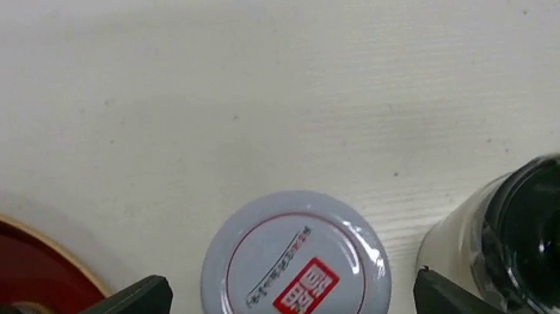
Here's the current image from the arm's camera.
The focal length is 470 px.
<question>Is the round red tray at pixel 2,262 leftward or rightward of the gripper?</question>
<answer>Left</answer>
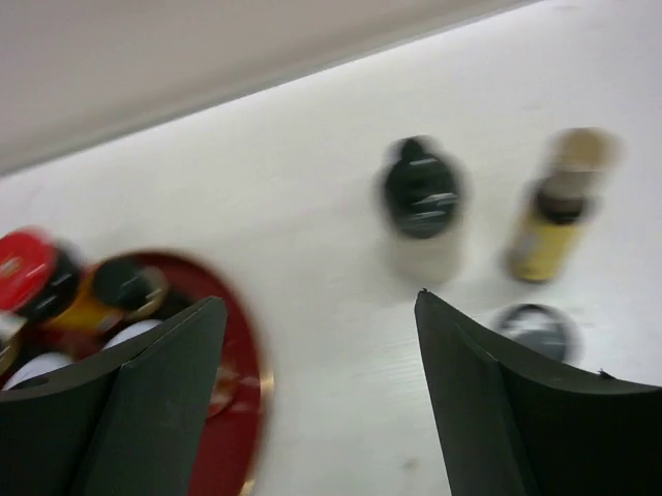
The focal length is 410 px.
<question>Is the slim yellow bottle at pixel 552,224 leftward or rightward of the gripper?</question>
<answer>Right</answer>
